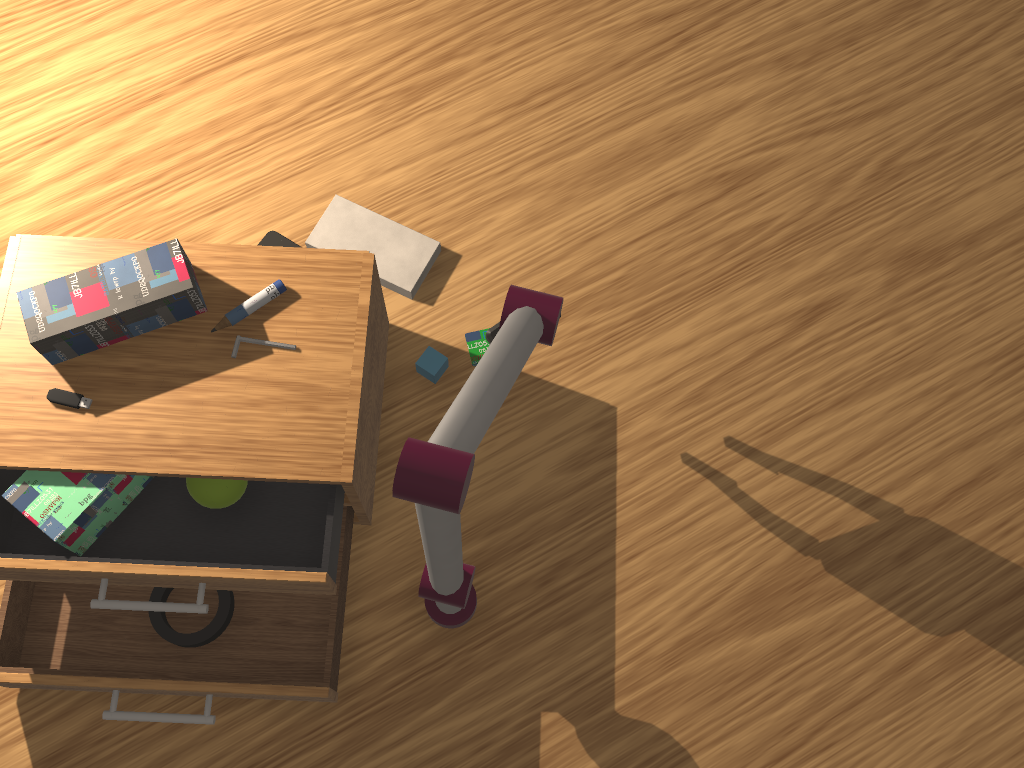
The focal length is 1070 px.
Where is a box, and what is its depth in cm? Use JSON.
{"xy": [111, 302], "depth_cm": 126.8}
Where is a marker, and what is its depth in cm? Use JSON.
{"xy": [251, 305], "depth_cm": 132.8}
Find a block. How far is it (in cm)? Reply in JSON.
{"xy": [432, 364], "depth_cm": 152.8}
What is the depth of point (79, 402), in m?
1.29
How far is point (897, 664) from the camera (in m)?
1.43
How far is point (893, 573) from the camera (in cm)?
147.1
